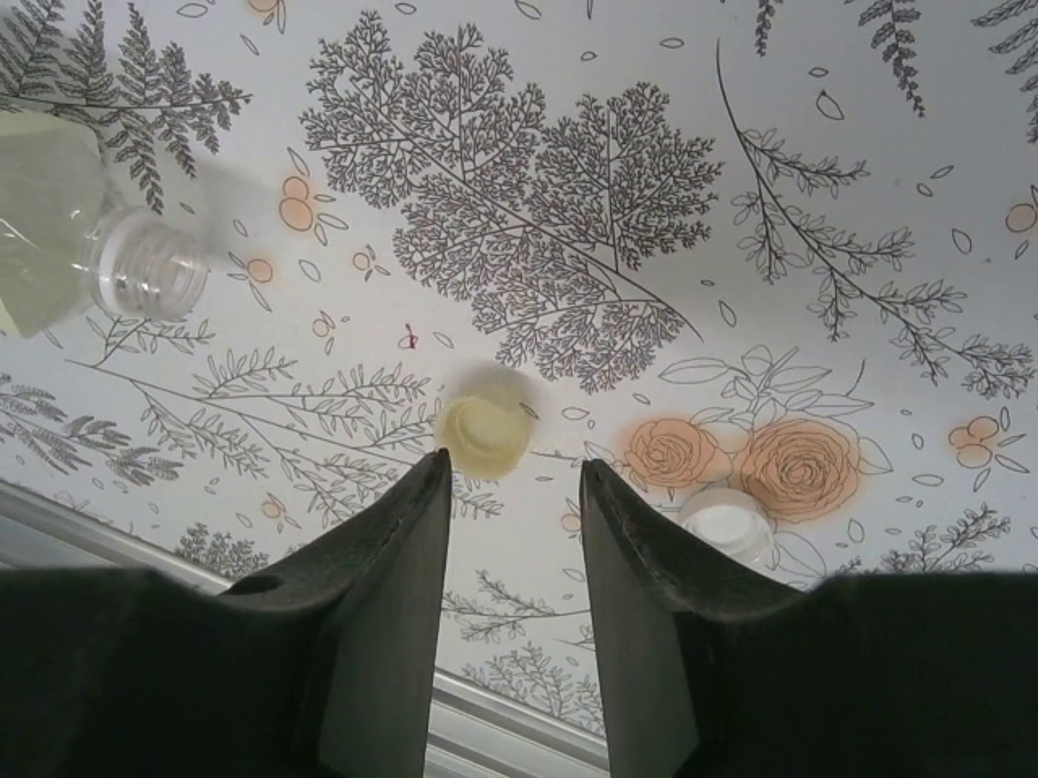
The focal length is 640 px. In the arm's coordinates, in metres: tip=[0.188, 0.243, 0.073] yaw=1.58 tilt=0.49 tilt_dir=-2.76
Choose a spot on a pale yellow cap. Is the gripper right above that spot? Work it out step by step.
Pale yellow cap: pixel (484, 435)
Spot straight below the gripper: (554, 370)
Gap right in the image ≈ -0.022 m
Gap up in the image ≈ -0.024 m
Image right, in the arm's axes = (cos(yaw), sin(yaw)) = (cos(1.58), sin(1.58)) = (-0.009, 1.000)
Image up, in the arm's axes = (-sin(yaw), cos(yaw)) = (-1.000, -0.009)
Move = gap right · image right + gap up · image up = -0.022 · (-0.009, 1.000) + (-0.024) · (-1.000, -0.009) = (0.024, -0.022) m
New position = tip + move = (0.188, 0.243) + (0.024, -0.022) = (0.212, 0.221) m
Distance to move = √(0.024² + (-0.022)²) = 0.033 m
Lined up (within 0.02 m)? 0.033 ≥ 0.02, so no
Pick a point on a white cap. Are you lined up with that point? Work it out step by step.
White cap: pixel (725, 522)
Spot straight below the gripper: (554, 370)
Gap right in the image ≈ 0.060 m
Gap up in the image ≈ -0.048 m
Image right, in the arm's axes = (cos(yaw), sin(yaw)) = (cos(1.58), sin(1.58)) = (-0.009, 1.000)
Image up, in the arm's axes = (-sin(yaw), cos(yaw)) = (-1.000, -0.009)
Move = gap right · image right + gap up · image up = 0.060 · (-0.009, 1.000) + (-0.048) · (-1.000, -0.009) = (0.047, 0.060) m
New position = tip + move = (0.188, 0.243) + (0.047, 0.060) = (0.235, 0.303) m
Distance to move = √(0.047² + 0.060²) = 0.076 m
Lined up (within 0.02 m)? 0.076 ≥ 0.02, so no
